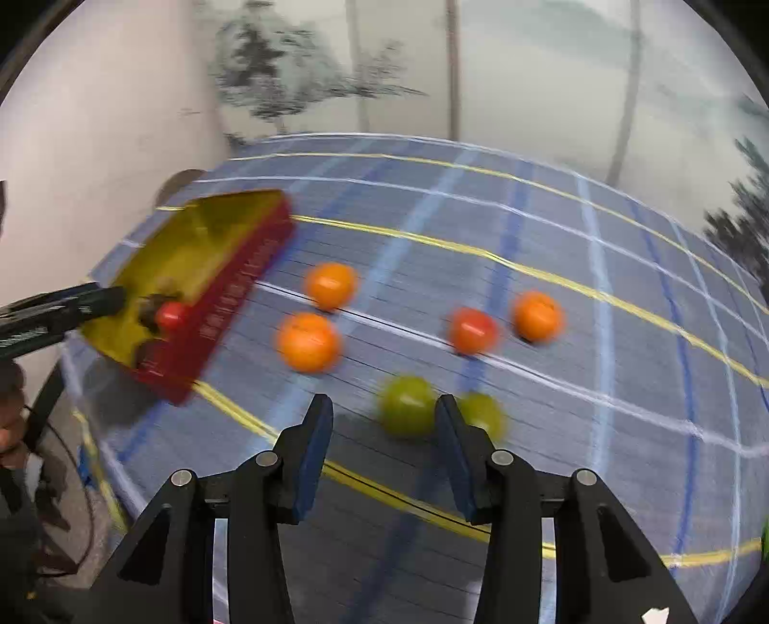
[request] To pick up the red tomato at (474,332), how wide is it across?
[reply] 3.2 cm
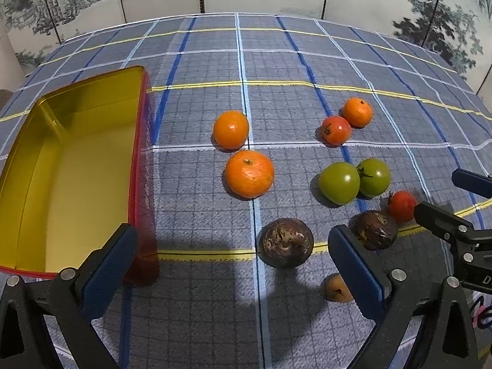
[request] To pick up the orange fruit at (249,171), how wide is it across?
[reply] 4.0 cm
